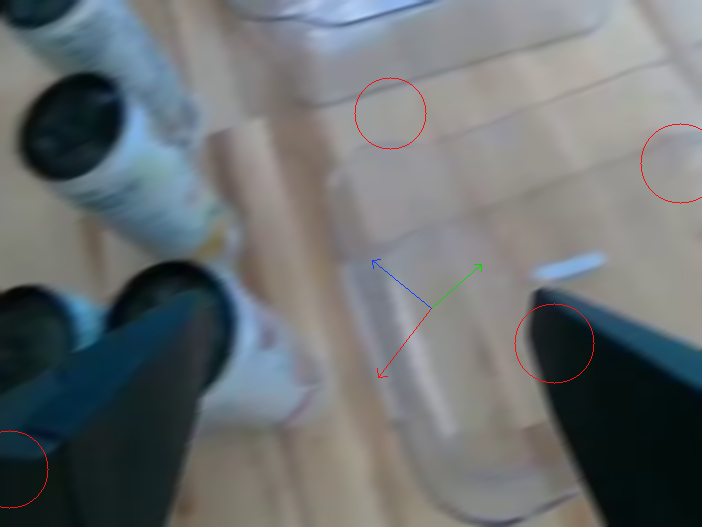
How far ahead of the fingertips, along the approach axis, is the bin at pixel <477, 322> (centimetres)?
21.0
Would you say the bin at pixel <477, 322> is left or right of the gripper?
right
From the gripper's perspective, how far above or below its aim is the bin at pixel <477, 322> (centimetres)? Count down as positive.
+12.9
